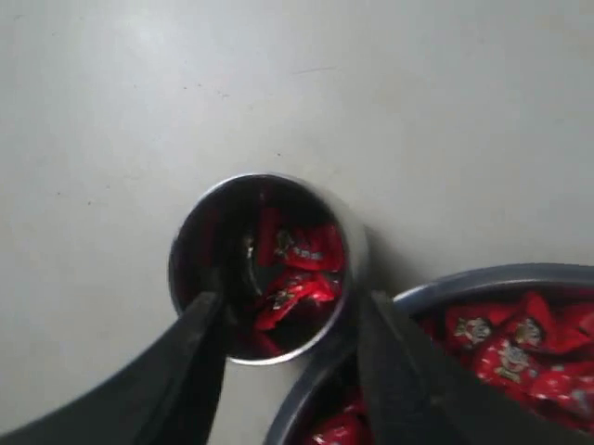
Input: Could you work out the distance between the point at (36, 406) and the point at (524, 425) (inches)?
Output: 10.8
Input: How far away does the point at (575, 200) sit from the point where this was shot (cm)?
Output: 20.3
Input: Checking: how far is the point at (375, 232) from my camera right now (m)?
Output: 0.222
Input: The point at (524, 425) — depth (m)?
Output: 0.063
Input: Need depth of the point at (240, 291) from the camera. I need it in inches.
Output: 8.1
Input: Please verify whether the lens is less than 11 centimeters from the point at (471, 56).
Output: No
